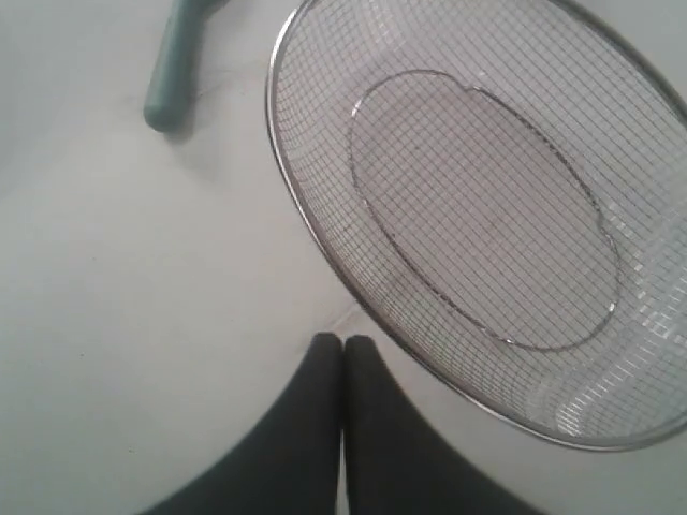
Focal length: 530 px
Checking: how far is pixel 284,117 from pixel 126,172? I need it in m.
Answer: The real-world distance between pixel 284,117 and pixel 126,172 is approximately 0.113 m.
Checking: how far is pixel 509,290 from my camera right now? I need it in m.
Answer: As far as I can tell, pixel 509,290 is 0.341 m from the camera.
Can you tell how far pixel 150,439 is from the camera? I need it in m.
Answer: Seen from the camera, pixel 150,439 lies at a depth of 0.315 m.
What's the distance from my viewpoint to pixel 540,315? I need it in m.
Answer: The estimated depth of pixel 540,315 from the camera is 0.339 m.
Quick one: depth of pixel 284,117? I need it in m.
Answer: The scene depth at pixel 284,117 is 0.313 m.
